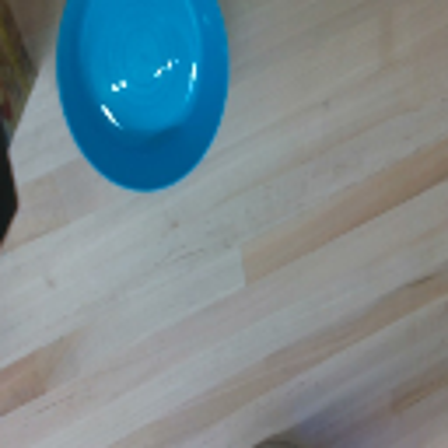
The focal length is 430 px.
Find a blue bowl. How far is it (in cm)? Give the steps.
Location: (145, 85)
Edge pixels: (61, 96), (225, 96)
Span in the image = 225 − 61 = 164 px
Physical span ≈ 13.0 cm
Distance = focal length × physical span ÷ span in the image = 430 × 13.0 ÷ 164 = 34.1 cm
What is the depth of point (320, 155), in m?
0.414
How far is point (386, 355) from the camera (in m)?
0.510
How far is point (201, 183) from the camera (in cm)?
39.9
